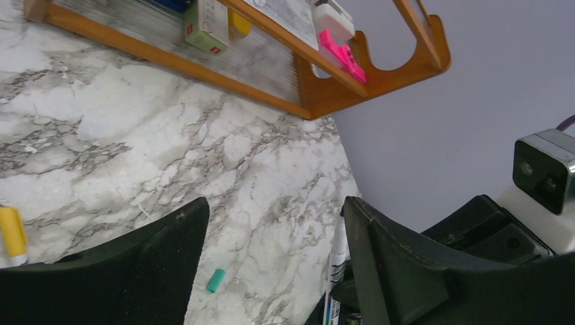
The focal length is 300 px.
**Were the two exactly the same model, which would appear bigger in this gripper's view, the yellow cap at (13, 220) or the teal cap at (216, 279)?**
the yellow cap

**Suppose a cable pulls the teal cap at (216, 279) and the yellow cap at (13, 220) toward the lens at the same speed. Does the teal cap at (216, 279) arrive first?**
no

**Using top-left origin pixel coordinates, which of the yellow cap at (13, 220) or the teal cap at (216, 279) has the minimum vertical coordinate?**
the yellow cap

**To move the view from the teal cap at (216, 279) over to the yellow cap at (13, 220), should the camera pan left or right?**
left

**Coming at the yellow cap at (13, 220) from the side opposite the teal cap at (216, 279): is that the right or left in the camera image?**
left

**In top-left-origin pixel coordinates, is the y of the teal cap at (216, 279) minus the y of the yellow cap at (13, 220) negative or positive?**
positive

